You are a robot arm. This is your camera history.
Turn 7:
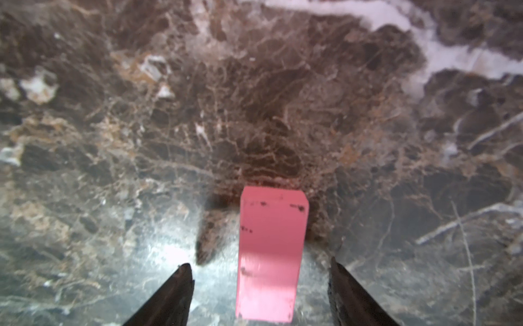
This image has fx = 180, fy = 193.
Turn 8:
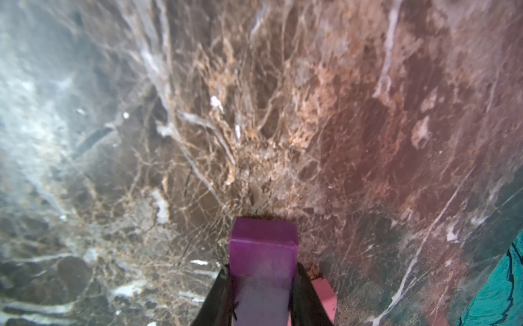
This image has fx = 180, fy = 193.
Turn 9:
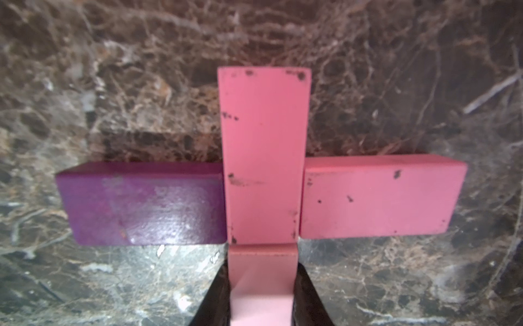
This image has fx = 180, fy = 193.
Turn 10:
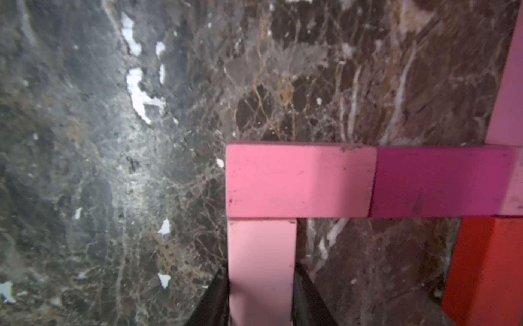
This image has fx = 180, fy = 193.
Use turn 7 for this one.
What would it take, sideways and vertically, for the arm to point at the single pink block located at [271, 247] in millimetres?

5 mm to the right / 22 mm up

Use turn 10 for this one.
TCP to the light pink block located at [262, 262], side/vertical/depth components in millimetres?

1 mm to the right / 16 mm up / 8 mm back

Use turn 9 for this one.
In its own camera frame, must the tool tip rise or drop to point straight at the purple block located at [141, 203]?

up

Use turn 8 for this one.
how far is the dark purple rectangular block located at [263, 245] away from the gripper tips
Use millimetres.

29 mm

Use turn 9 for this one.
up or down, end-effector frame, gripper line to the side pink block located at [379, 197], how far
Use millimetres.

46 mm up

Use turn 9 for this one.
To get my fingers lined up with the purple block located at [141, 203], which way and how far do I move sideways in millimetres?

44 mm to the left

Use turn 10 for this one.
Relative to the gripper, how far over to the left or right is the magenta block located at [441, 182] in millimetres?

76 mm to the right

